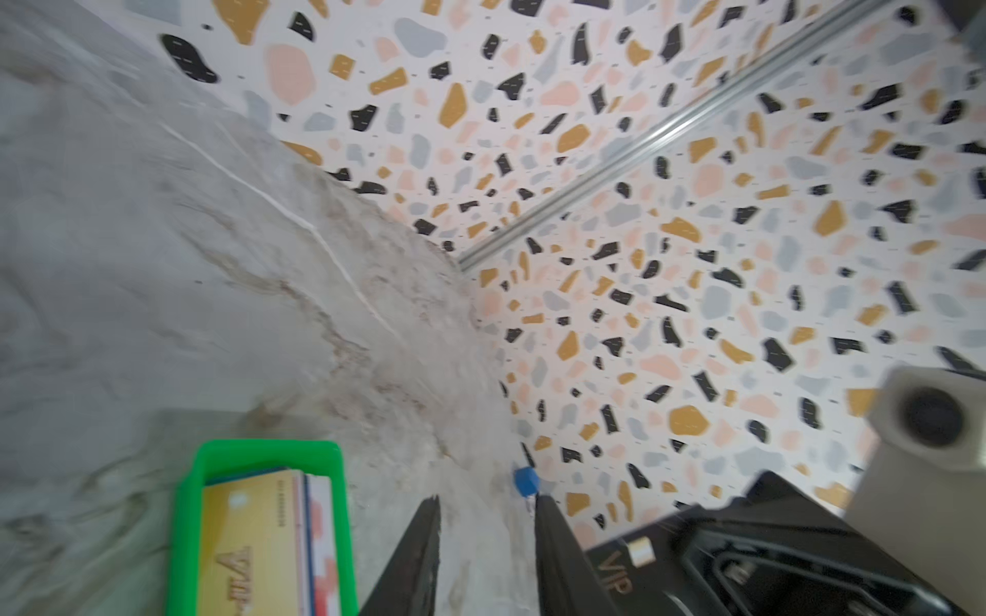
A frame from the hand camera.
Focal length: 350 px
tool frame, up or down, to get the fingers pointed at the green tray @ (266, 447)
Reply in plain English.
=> The gripper should go down.
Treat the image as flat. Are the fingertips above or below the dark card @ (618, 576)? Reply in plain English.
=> The fingertips appear above the dark card @ (618, 576) in the image.
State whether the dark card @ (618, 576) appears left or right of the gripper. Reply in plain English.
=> right
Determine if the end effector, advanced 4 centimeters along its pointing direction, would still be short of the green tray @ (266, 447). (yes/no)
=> Yes.
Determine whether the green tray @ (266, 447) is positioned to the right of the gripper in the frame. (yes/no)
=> No.
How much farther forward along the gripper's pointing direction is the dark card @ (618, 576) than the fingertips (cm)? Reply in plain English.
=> Roughly 1.7 centimeters ahead of the tips.
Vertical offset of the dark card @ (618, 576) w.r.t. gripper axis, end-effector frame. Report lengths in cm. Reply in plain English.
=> Should be 5.7 centimeters down.
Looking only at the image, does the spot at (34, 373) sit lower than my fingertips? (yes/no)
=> No.
